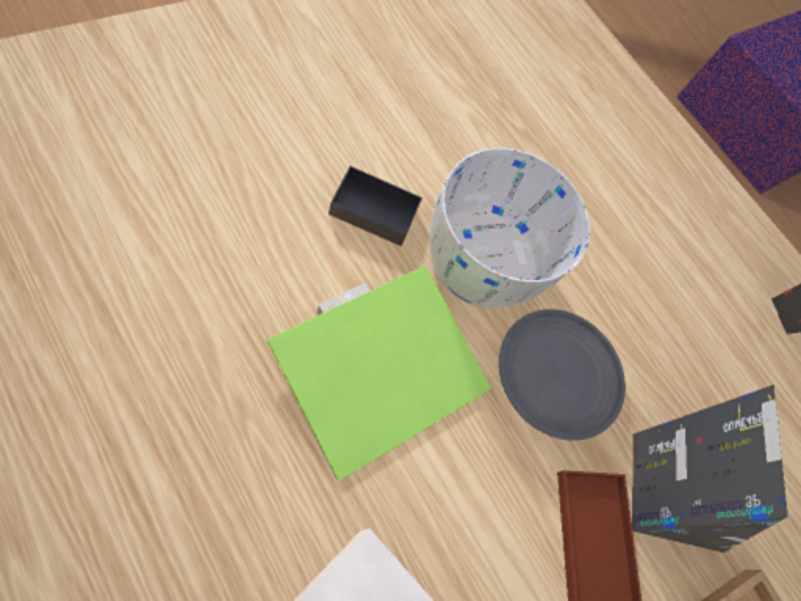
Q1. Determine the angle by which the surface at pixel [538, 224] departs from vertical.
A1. 14 deg

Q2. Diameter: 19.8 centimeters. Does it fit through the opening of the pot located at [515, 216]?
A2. no

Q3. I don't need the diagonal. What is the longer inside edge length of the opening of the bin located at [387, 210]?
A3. 7.8 centimeters

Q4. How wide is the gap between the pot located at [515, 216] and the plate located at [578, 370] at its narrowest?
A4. 1.3 centimeters

